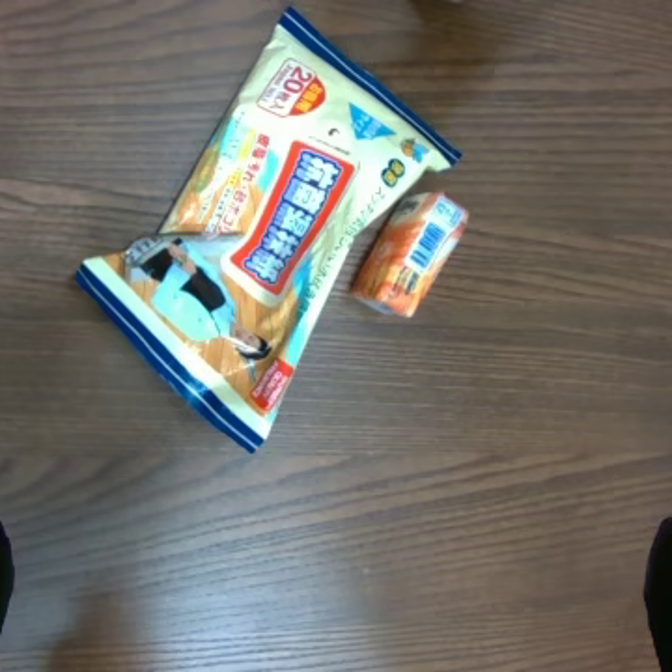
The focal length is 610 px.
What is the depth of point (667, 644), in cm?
8.3
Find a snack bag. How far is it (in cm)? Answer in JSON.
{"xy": [213, 290], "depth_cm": 33.5}
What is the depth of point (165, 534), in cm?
38.2
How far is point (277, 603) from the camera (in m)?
0.40
